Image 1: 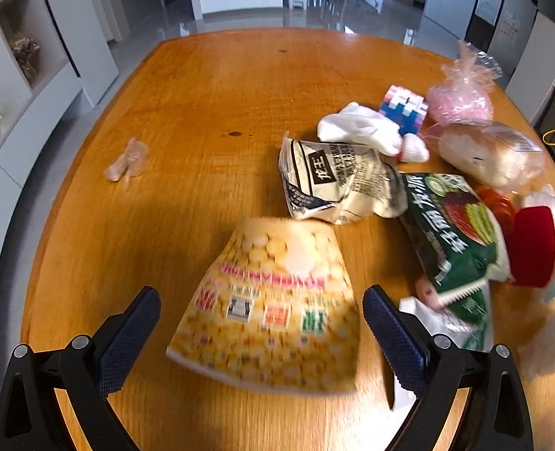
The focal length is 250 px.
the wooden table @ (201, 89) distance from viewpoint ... 22.4 centimeters
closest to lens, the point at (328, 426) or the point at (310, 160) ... the point at (328, 426)
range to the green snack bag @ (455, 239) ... 11.1 centimeters
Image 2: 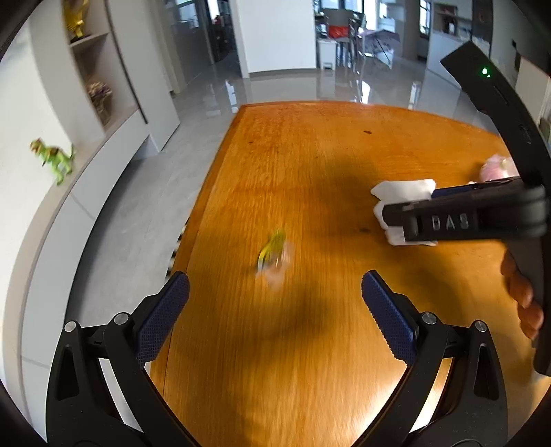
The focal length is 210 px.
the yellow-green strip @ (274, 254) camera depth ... 18.1 centimeters
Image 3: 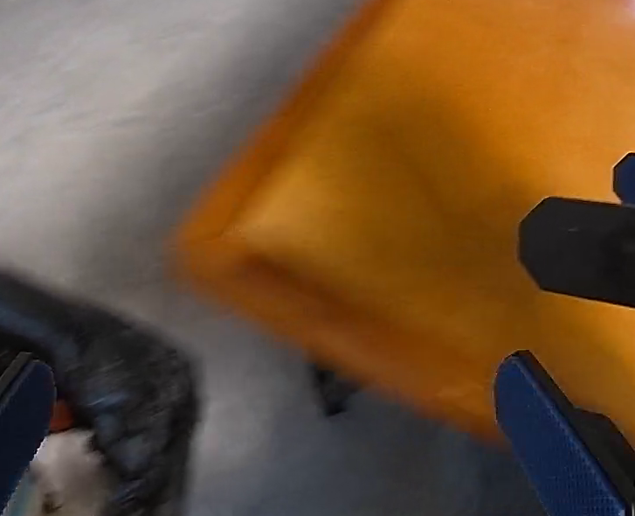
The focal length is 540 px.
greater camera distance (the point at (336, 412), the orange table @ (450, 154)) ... the point at (336, 412)
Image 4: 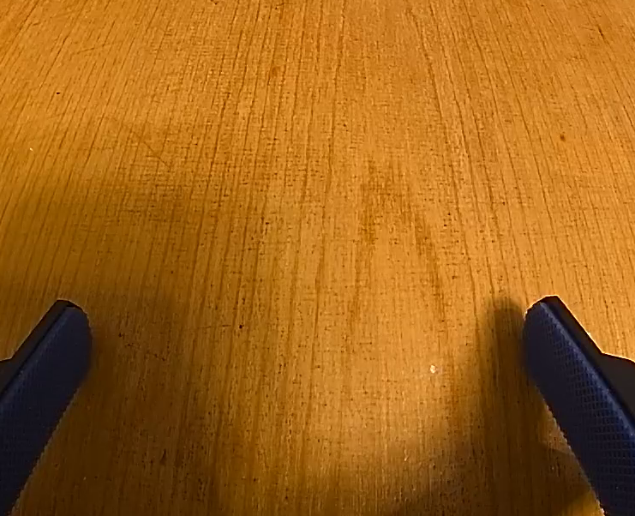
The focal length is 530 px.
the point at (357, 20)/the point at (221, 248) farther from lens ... the point at (357, 20)
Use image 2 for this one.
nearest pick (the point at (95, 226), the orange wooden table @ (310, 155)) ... the orange wooden table @ (310, 155)
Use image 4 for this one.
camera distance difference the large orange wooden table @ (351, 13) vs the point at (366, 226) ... 3.3 centimeters
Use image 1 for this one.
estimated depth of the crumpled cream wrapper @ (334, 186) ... 13.7 centimeters
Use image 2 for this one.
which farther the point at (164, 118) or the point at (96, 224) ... the point at (164, 118)
